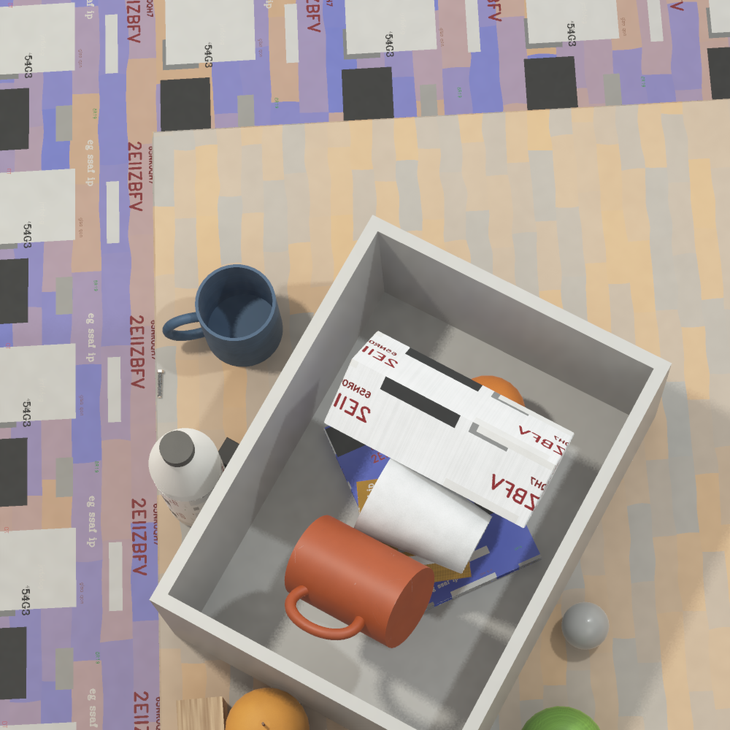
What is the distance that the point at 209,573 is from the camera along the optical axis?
1.956 metres

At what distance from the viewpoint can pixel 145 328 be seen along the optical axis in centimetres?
306.1

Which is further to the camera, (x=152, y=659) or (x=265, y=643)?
(x=152, y=659)

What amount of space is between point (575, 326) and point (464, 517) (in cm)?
19.8

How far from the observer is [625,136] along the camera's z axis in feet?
6.981

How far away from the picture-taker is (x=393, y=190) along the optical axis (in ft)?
6.961

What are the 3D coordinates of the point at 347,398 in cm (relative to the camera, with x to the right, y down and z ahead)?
(-1.5, 2.9, 185.3)

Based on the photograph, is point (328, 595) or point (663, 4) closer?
point (328, 595)

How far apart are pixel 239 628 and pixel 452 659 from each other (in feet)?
0.661

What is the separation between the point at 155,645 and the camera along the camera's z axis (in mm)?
2924

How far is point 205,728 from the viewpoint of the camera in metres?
1.931

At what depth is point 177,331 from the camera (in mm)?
2054

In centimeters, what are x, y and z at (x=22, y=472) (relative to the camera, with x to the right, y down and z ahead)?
(-48.1, 15.1, 300.5)

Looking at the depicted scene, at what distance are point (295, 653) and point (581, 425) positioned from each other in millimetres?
347

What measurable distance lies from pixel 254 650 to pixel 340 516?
23.7 cm

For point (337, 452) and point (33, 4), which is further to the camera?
point (33, 4)

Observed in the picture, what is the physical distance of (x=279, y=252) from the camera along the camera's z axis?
2.108m
